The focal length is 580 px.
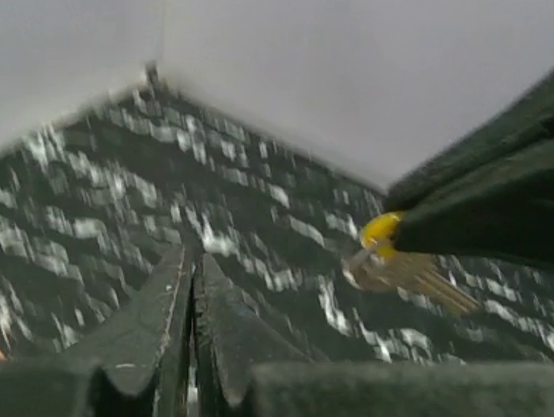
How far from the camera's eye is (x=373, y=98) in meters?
0.766

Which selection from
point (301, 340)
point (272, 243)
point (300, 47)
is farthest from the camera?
point (300, 47)

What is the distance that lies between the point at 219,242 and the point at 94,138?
24.5cm

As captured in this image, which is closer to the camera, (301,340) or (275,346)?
(275,346)

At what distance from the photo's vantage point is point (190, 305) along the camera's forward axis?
12.4 cm

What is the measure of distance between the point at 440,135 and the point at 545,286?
8.29 inches

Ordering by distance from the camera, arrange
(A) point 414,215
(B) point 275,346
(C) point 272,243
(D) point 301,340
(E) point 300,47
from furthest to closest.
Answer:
1. (E) point 300,47
2. (C) point 272,243
3. (D) point 301,340
4. (A) point 414,215
5. (B) point 275,346

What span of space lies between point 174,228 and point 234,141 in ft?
0.694

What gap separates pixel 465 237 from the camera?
166 millimetres

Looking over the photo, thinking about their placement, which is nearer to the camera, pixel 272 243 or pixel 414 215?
pixel 414 215

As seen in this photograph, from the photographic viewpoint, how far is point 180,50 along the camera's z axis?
89.9 centimetres

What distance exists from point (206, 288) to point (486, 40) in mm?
637

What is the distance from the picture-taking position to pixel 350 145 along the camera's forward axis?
32.21 inches

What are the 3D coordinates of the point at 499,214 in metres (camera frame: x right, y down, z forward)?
(0.057, 0.001, 0.158)

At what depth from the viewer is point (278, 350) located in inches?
3.28

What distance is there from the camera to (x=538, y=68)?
0.652 meters

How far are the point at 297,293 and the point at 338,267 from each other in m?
0.069

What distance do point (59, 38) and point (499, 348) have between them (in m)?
0.619

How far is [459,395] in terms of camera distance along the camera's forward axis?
34 millimetres

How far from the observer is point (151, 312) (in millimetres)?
96

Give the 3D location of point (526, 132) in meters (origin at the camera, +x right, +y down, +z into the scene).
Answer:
(0.063, -0.020, 0.155)

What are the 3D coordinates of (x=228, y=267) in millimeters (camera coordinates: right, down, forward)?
(-51, 60, 595)
